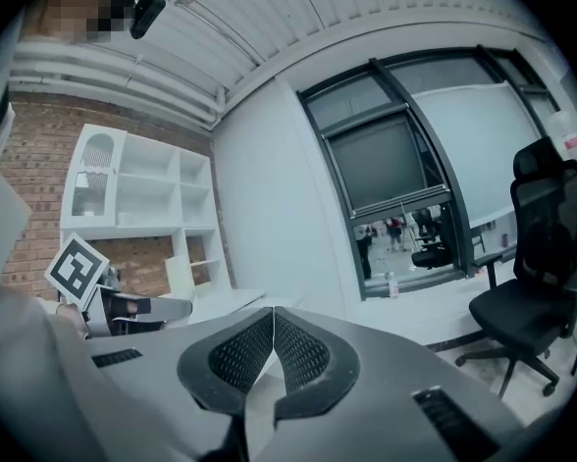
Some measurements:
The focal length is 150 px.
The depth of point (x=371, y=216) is 102.8 centimetres.
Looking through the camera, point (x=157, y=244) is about 82.8 centimetres away.
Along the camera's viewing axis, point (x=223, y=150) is 139.9 centimetres out.
